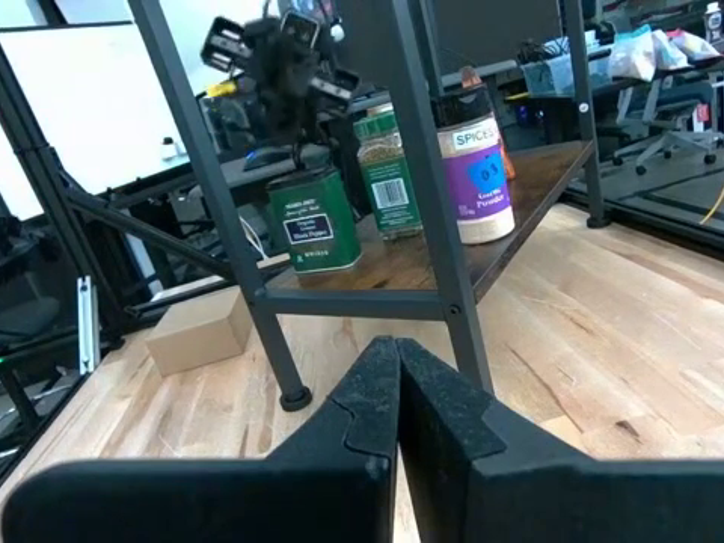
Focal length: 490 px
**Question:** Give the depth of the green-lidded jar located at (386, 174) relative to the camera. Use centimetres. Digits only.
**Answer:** 42.3

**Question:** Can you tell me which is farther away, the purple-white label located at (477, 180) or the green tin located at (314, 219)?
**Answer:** green tin

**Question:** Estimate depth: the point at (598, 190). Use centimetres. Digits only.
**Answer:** 62.5

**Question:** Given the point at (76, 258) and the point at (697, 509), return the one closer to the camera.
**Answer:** point at (697, 509)

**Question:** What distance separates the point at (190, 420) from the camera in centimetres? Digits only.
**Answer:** 47.4

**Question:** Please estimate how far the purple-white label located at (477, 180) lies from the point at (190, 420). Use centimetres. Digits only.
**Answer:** 35.0

